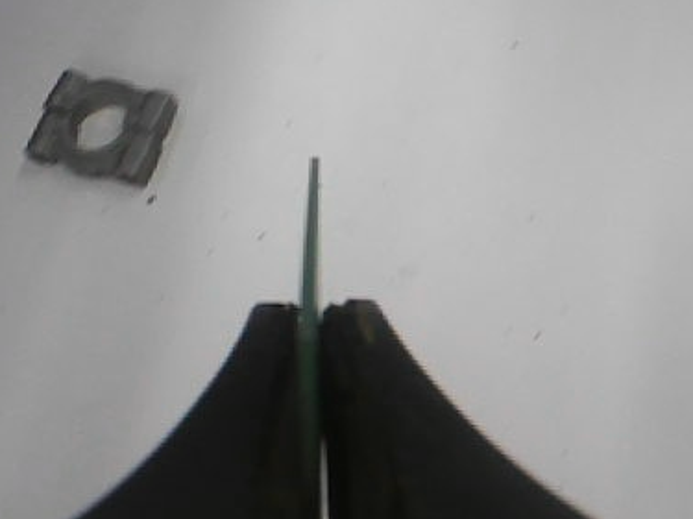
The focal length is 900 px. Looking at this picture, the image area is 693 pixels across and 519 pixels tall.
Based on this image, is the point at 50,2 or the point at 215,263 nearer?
the point at 215,263

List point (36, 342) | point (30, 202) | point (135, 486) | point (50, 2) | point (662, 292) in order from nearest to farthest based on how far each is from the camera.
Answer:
1. point (135, 486)
2. point (662, 292)
3. point (36, 342)
4. point (30, 202)
5. point (50, 2)

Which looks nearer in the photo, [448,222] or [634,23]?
[448,222]

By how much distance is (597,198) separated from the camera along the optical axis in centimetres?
32.6

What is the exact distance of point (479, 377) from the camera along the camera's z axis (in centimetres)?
30.7

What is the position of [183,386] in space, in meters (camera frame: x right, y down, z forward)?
(-0.056, 0.044, 0.319)

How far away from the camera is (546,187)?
0.330m

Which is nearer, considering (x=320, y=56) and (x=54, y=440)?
(x=54, y=440)

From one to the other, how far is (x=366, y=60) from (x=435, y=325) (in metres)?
0.115

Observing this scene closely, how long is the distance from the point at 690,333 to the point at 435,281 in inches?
3.28

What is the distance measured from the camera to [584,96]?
0.342 meters

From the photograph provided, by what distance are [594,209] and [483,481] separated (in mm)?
259

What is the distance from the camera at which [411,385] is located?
0.100 meters

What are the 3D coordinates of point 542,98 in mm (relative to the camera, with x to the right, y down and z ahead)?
(75, -61, 344)

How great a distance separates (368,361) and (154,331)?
0.772ft

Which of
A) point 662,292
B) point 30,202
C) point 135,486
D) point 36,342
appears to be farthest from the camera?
point 30,202

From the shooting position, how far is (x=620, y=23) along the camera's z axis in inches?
13.86

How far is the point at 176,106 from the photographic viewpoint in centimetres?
36.3

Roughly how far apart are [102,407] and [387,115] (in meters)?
0.150

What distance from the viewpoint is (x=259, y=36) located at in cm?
37.3

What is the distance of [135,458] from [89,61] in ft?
0.559

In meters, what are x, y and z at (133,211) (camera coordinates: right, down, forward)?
(-0.082, -0.018, 0.348)

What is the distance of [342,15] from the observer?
372 mm
